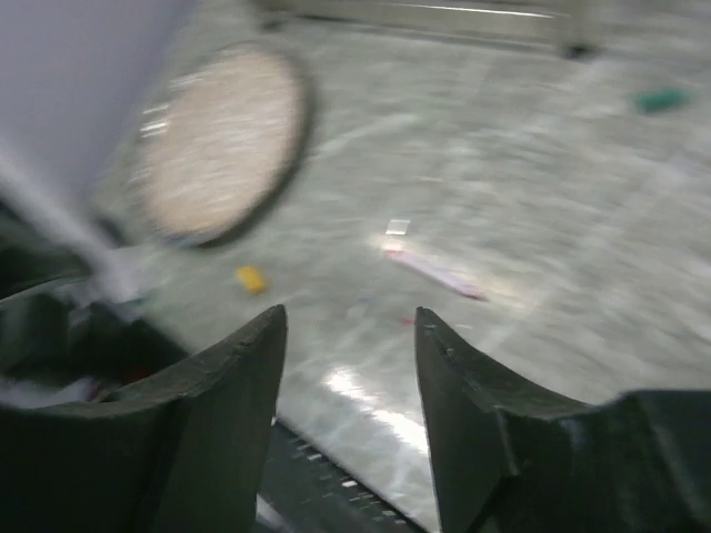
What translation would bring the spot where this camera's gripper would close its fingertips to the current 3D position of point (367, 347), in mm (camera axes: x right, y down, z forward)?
(8, 53, 229)

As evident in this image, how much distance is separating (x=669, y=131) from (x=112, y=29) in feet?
2.332

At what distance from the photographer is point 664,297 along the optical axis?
0.291 meters

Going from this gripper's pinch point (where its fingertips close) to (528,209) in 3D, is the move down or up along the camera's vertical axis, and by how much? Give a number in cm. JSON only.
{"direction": "up", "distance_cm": 6.3}

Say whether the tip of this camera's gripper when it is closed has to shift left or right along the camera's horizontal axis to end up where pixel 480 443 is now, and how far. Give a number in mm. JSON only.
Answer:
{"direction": "right", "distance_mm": 24}

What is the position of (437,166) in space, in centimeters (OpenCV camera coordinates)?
(6.7, -9.0, 39.9)

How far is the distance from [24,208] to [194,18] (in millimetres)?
619

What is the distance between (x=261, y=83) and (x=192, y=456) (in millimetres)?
530

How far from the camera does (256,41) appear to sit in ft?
1.882

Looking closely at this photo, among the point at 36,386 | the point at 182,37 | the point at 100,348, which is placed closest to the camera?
the point at 36,386

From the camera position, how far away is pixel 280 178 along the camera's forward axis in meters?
0.482

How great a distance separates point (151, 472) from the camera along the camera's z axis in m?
0.060

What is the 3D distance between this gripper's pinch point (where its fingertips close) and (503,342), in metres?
0.215

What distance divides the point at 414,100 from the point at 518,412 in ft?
1.354

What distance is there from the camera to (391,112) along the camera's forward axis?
44.0 cm

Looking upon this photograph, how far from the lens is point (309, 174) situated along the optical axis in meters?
0.465

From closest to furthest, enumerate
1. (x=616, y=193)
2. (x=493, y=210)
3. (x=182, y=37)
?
(x=616, y=193) → (x=493, y=210) → (x=182, y=37)

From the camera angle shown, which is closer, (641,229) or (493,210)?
(641,229)

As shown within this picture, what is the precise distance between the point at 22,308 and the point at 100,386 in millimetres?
129

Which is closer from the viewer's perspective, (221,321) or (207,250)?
(221,321)

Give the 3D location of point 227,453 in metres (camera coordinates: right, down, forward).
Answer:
(-0.029, 0.040, 0.092)

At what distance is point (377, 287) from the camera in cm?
39.1

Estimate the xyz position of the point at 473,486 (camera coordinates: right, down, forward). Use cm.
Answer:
(1.9, 3.8, 7.4)

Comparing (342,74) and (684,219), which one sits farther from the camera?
(342,74)

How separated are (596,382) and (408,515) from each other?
16.8 cm

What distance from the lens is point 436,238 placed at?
37.9cm

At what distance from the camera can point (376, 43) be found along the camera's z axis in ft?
1.562
